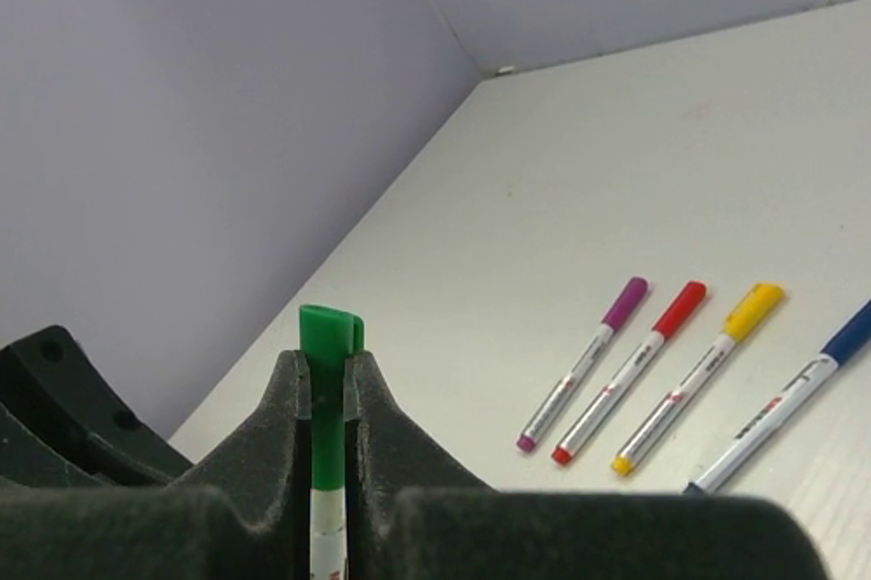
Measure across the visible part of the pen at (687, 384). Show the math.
Actual size ≈ 14.1 cm
Endpoints: (615, 470), (774, 283)
Size in pixels = √((774 - 615)² + (470 - 283)²) = 245 px
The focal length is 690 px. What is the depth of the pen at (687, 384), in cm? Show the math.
Depth = focal length × actual size / size in pixels = 690 × 14.1 / 245 = 39.7 cm
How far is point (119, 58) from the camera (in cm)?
73.1
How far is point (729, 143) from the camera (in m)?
0.508
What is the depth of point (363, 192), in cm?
89.1
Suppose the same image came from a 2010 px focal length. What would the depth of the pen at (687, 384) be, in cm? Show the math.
Depth = focal length × actual size / size in pixels = 2010 × 14.1 / 245 = 115.7 cm
